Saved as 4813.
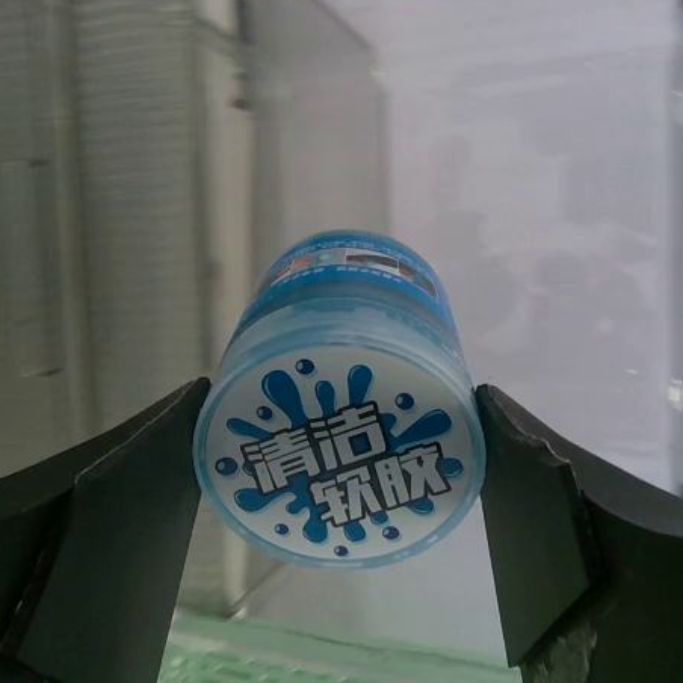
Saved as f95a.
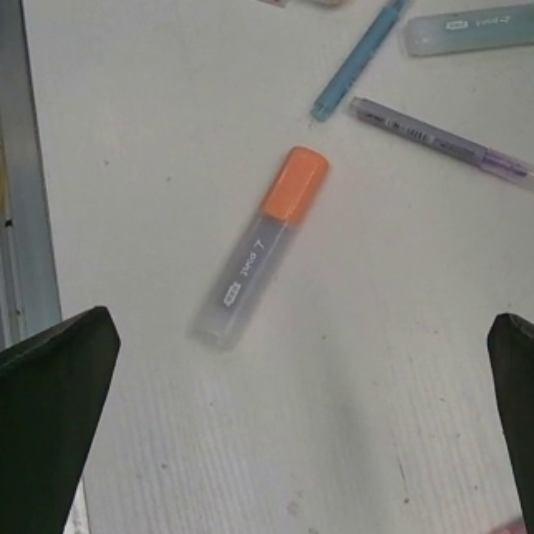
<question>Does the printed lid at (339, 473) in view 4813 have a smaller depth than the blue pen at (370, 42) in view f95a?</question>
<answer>Yes</answer>
